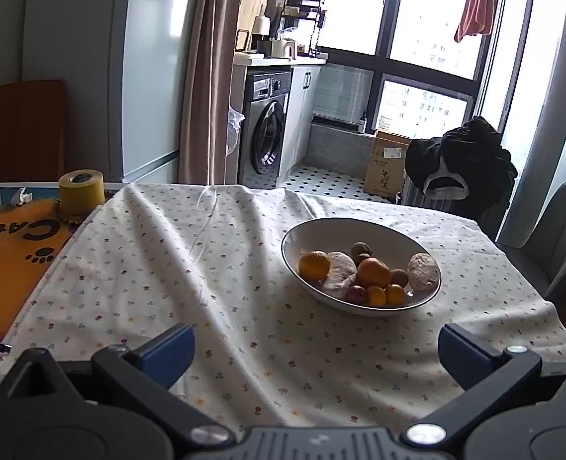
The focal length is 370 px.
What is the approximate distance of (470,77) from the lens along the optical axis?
8.120 feet

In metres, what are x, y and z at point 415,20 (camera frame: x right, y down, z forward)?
(1.000, -1.668, 2.437)

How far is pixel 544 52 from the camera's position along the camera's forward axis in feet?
4.249

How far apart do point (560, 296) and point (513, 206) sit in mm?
538

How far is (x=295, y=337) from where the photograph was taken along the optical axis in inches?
14.85

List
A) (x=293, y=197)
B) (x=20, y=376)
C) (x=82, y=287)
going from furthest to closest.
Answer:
(x=293, y=197)
(x=82, y=287)
(x=20, y=376)

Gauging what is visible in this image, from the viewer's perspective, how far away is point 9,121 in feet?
2.996

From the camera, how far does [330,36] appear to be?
2.777m

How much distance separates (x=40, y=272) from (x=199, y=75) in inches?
41.41

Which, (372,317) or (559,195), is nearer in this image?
(372,317)

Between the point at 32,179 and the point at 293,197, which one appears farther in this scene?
the point at 32,179

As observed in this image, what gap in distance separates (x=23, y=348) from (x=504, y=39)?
2.863 m

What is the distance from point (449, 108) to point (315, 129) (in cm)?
114.4

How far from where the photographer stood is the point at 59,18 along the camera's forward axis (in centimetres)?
89.1

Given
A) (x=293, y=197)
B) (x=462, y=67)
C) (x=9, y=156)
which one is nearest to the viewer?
(x=293, y=197)

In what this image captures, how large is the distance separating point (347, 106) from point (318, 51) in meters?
0.533

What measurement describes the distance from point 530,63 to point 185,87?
5.579 feet

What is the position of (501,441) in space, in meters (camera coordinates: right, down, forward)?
(0.037, 0.037, 0.048)

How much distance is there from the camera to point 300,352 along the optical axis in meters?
0.357

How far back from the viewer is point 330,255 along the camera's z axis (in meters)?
0.488

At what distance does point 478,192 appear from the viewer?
126.4 centimetres

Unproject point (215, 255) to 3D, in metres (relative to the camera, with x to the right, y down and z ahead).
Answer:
(-0.092, 0.034, 0.492)

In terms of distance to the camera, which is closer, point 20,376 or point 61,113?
point 20,376
